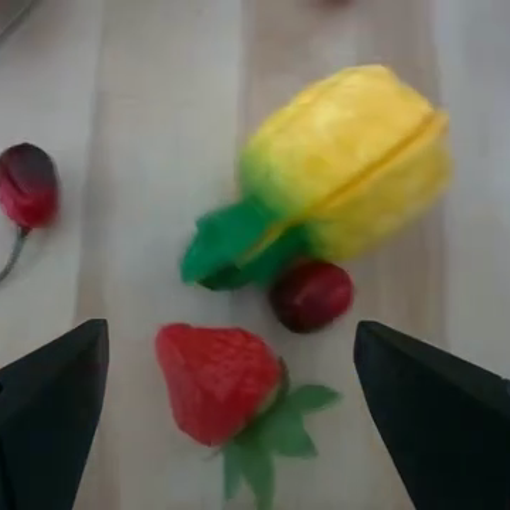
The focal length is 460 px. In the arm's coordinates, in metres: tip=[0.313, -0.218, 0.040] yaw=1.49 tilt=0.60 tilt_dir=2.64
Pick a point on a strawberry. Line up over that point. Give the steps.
Strawberry: at (213, 381)
Going straight down, the gripper lands at: (221, 340)
Error right in the image: about -0.003 m
Error up in the image: about -0.009 m
Image right, in the arm's axes = (cos(yaw), sin(yaw)) = (cos(1.49), sin(1.49)) = (0.081, 0.997)
Image up, in the arm's axes = (-sin(yaw), cos(yaw)) = (-0.997, 0.081)
Move = error right * image right + error up * image up = -0.003 * (0.081, 0.997) + (-0.009) * (-0.997, 0.081) = (0.009, -0.004) m
Target = tip + move = (0.313, -0.218) + (0.009, -0.004) = (0.322, -0.222) m
Length of the move = sqrt(0.009^2 + (-0.004)^2) = 0.010 m
Lined up before moving (within 0.02 m)? 0.010 < 0.02, so yes
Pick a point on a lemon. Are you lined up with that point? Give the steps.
Lemon: at (350, 149)
Going straight down, the gripper lands at: (221, 340)
Error right in the image: about 0.025 m
Error up in the image: about 0.045 m
Image right, in the arm's axes = (cos(yaw), sin(yaw)) = (cos(1.49), sin(1.49)) = (0.081, 0.997)
Image up, in the arm's axes = (-sin(yaw), cos(yaw)) = (-0.997, 0.081)
Move = error right * image right + error up * image up = 0.025 * (0.081, 0.997) + 0.045 * (-0.997, 0.081) = (-0.043, 0.029) m
Target = tip + move = (0.313, -0.218) + (-0.043, 0.029) = (0.270, -0.189) m
Length of the move = sqrt((-0.043)^2 + 0.029^2) = 0.052 m
Lined up (within 0.02 m)? 0.052 >= 0.02, so no
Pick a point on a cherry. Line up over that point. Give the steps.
Cherry: at (310, 293)
Going straight down, the gripper lands at: (221, 340)
Error right in the image: about 0.027 m
Error up in the image: about 0.013 m
Image right, in the arm's axes = (cos(yaw), sin(yaw)) = (cos(1.49), sin(1.49)) = (0.081, 0.997)
Image up, in the arm's axes = (-sin(yaw), cos(yaw)) = (-0.997, 0.081)
Move = error right * image right + error up * image up = 0.027 * (0.081, 0.997) + 0.013 * (-0.997, 0.081) = (-0.011, 0.028) m
Target = tip + move = (0.313, -0.218) + (-0.011, 0.028) = (0.302, -0.190) m
Length of the move = sqrt((-0.011)^2 + 0.028^2) = 0.030 m
Lined up before moving (within 0.02 m)? 0.030 >= 0.02, so no
